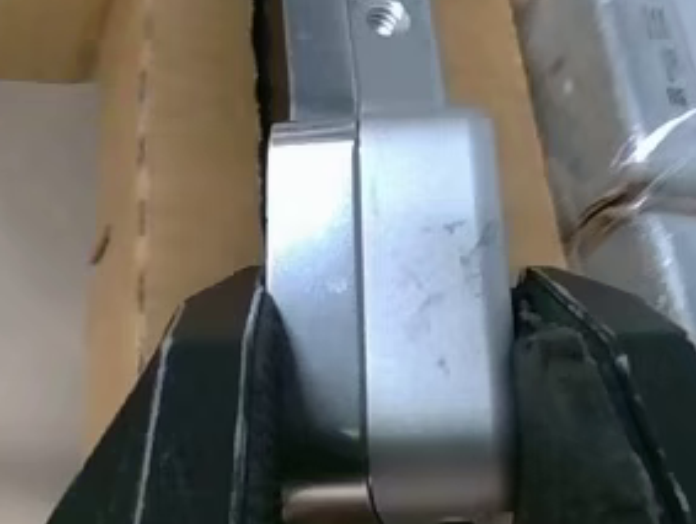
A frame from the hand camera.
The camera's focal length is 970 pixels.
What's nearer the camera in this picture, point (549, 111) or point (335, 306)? Point (335, 306)
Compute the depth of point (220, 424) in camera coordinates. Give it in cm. 6.8 centimeters
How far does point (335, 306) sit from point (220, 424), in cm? 2.0 centimeters
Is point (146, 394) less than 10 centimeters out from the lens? Yes
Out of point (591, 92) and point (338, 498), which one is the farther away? Point (591, 92)
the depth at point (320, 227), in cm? 8.8 centimeters
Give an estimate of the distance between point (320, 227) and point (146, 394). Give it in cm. 2.5 centimeters
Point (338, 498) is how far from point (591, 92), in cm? 8.2 centimeters
